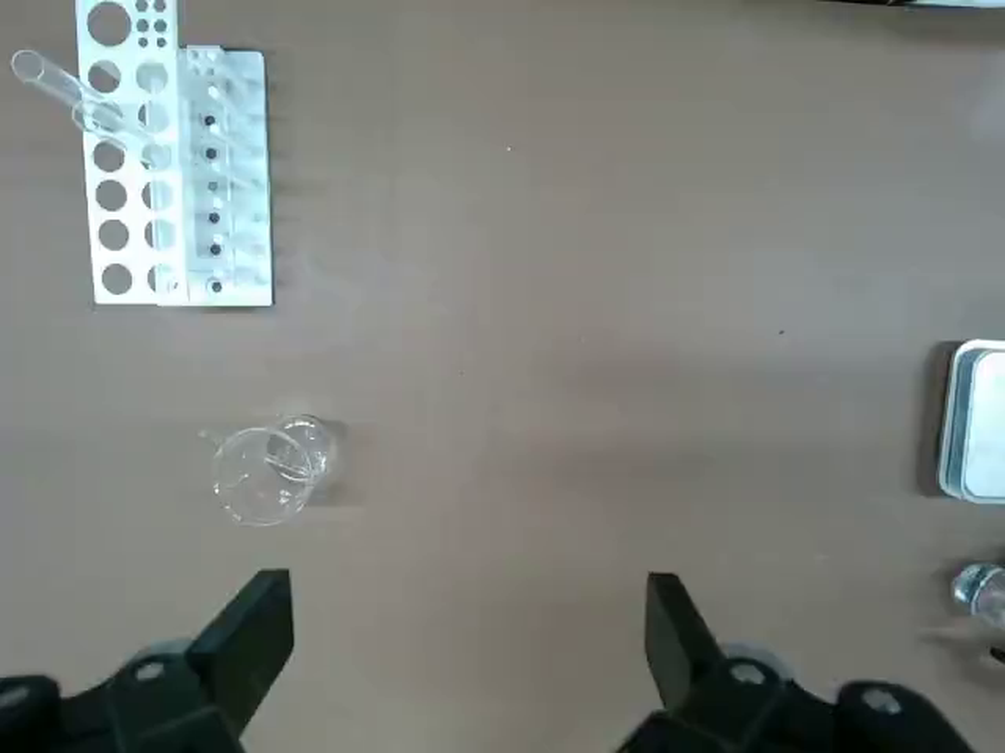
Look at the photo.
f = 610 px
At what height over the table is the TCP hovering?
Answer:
I'd estimate 0.413m.
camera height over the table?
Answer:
The camera is at 0.564m.
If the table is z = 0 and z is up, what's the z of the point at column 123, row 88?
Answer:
It's 0.085m up.
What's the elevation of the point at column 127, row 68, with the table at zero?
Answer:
It's 0.084m up.
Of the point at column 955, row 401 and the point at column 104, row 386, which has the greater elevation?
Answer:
The point at column 955, row 401 is higher.
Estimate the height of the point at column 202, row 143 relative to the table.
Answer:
Its height is 0.021m.
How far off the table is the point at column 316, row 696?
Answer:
Its height is 0.000m.
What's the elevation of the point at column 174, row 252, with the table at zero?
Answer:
Its height is 0.092m.
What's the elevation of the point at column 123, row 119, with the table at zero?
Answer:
Its height is 0.098m.
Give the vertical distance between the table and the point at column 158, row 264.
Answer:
It's 0.093m up.
